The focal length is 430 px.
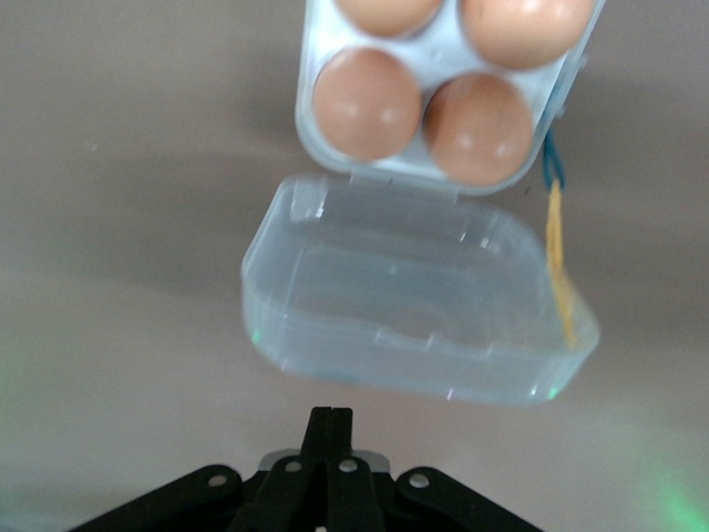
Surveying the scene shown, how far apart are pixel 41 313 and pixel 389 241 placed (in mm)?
236

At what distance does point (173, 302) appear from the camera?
10.86 inches

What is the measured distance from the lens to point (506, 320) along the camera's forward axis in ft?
0.74

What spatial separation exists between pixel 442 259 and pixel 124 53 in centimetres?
18.5

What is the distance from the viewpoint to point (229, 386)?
32.3cm

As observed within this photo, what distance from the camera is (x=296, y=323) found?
0.414 ft

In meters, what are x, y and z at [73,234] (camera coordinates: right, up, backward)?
(-0.164, 0.021, -0.246)

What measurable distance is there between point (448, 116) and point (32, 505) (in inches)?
21.46

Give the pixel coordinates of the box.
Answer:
(316, 45)

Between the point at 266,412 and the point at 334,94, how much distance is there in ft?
0.86

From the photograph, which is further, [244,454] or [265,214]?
[244,454]

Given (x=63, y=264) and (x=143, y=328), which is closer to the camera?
(x=63, y=264)

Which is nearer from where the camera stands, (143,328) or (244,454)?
(143,328)

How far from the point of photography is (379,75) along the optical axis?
15.8cm

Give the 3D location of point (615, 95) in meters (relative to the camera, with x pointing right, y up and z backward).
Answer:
(0.118, 0.080, -0.195)

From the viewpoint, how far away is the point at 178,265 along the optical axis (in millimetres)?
258

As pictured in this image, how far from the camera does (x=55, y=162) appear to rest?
8.67 inches

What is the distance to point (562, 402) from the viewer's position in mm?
324
